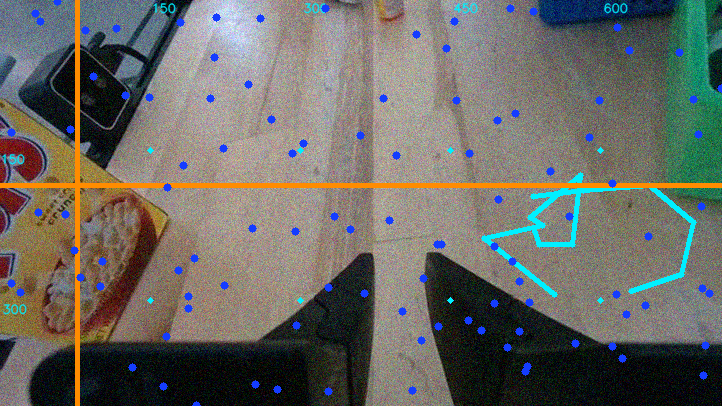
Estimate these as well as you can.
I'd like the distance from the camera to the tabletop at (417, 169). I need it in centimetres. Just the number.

17.6

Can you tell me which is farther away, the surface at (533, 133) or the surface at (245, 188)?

surface at (245, 188)

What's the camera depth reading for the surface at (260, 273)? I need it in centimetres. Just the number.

16.8

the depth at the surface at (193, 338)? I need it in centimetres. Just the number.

15.8

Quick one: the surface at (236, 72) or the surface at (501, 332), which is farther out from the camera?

surface at (236, 72)

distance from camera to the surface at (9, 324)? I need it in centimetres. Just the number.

13.3

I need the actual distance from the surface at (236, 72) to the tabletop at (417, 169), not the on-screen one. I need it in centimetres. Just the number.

17.0

